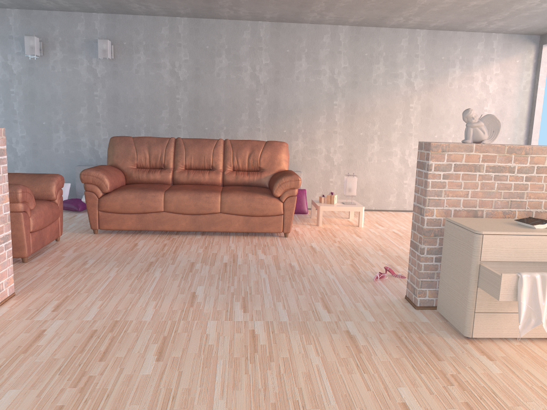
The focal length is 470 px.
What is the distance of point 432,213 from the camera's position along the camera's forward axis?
9.60 ft

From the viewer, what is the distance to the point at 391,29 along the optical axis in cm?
628

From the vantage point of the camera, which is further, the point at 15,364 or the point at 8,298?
the point at 8,298

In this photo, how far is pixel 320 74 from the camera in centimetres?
632

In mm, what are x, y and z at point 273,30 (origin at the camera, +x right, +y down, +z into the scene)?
(3, -2284, 6186)

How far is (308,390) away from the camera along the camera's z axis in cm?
204

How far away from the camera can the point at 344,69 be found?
20.8 ft

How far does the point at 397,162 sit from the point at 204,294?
4234 mm

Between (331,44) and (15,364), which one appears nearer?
(15,364)

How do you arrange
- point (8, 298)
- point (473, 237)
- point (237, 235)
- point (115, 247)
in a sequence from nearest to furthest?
point (473, 237) < point (8, 298) < point (115, 247) < point (237, 235)

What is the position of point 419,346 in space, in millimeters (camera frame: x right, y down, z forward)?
(769, 746, 2501)

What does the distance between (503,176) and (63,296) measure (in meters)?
2.87

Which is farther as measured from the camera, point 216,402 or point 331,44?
point 331,44

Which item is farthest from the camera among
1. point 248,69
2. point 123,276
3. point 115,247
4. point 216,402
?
point 248,69

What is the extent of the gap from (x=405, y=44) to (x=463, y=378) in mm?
5162

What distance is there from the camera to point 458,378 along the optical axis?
7.16ft

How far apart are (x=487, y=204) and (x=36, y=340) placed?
2689 millimetres

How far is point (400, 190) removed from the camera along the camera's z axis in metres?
6.65

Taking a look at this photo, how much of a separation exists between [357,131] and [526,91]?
2.42 metres

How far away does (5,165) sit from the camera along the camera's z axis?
9.44 feet

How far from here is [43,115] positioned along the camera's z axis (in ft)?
20.2

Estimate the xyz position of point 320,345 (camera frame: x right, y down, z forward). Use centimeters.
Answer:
(24, 73, 247)

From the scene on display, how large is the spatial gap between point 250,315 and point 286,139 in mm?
3934
